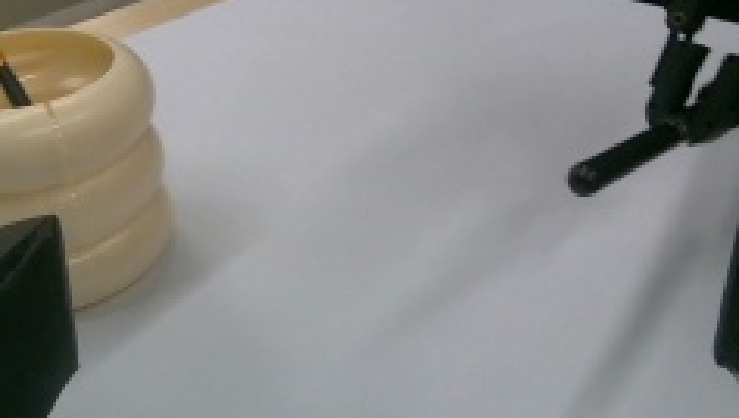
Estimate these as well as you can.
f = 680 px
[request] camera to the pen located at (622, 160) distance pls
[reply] about 9.7 inches
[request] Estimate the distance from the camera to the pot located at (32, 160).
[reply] about 9.4 inches
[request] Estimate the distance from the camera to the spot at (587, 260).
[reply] about 13.2 inches
